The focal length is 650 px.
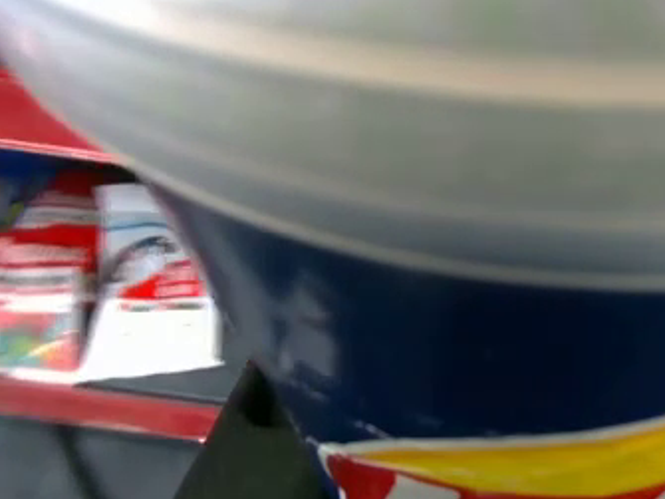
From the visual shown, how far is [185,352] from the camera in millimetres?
709

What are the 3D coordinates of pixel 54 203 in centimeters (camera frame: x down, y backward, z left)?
(-5.4, -81.9, 32.5)

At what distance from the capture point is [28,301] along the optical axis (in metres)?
0.74

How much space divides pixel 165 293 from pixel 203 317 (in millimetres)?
49

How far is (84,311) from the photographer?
73.7 centimetres

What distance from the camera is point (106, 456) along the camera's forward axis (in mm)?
1078

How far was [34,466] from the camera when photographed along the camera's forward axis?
1088 mm

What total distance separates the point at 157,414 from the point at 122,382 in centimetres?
5.0

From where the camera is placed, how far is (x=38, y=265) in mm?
748

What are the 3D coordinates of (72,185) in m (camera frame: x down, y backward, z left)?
(-0.078, -0.844, 0.314)

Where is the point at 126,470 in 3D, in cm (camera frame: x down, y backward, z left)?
(34.7, -106.7, 32.0)

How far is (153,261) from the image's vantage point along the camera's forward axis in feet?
2.43

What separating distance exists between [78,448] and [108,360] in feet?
1.47

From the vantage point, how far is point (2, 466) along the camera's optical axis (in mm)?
1093

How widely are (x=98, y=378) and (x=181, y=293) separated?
0.395ft

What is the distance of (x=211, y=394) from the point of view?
2.279 ft
